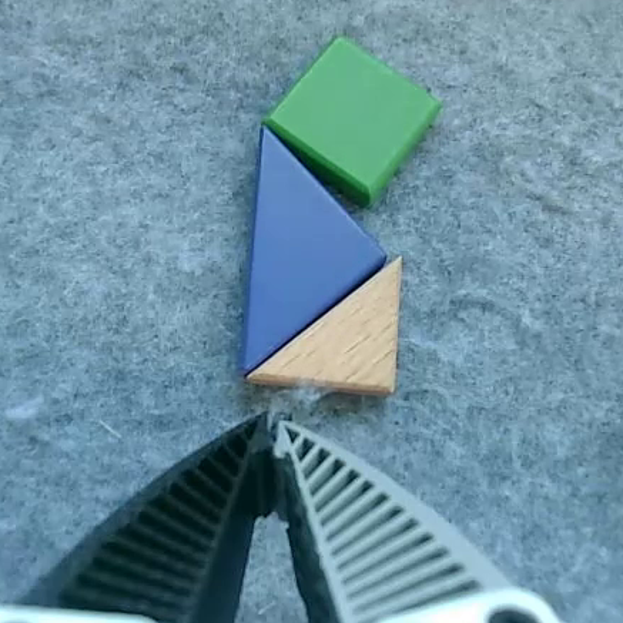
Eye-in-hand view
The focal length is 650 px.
Edge to edge, how wide is the green square?
I'd estimate 3.2 cm.

What's the distance between the green square seen at x=354, y=116 and the dark blue triangle seen at x=300, y=260?
Straight line: 4.0 cm.

